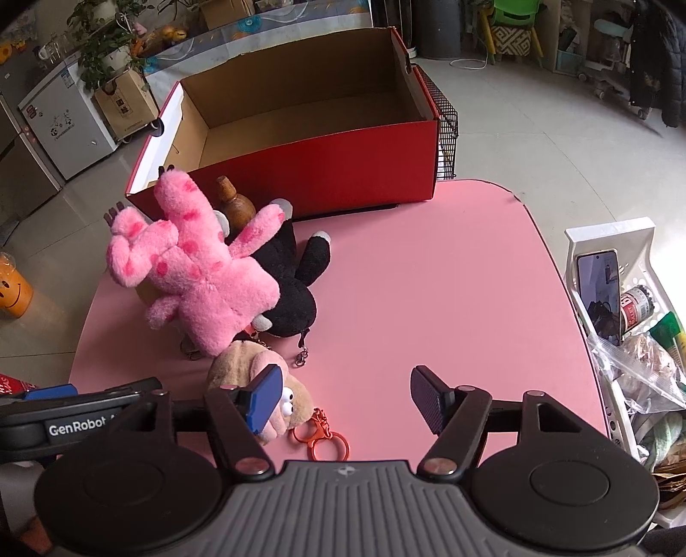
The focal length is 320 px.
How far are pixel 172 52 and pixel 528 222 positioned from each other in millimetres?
1741

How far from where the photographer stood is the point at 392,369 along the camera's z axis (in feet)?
0.798

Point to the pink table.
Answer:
(428, 279)

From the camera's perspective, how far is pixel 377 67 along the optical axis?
370mm

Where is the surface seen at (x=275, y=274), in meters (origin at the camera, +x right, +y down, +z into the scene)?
(-0.053, -0.017, 0.242)

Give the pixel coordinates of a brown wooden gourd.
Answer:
(233,201)

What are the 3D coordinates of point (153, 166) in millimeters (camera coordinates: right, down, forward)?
(-228, -157, 308)

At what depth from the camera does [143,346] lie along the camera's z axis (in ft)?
0.970

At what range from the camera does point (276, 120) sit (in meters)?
0.422

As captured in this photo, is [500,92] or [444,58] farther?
[444,58]

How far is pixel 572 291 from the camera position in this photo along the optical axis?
1.143 feet

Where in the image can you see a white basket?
(613, 231)

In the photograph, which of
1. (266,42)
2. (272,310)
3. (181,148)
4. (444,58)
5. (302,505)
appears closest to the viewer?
(302,505)

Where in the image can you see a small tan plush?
[240,368]

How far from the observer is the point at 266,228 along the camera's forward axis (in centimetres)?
21.5

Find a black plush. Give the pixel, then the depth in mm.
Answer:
[291,291], 241 mm

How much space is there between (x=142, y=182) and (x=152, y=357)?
0.195m

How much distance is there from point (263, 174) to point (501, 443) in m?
0.297

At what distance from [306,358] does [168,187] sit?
0.171m

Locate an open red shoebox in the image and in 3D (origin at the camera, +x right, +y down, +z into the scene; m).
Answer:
[343, 163], at (-0.002, -0.121, 0.271)

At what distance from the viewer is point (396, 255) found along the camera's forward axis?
0.302 metres

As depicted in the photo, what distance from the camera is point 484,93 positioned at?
101.0cm

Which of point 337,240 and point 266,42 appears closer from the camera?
point 337,240
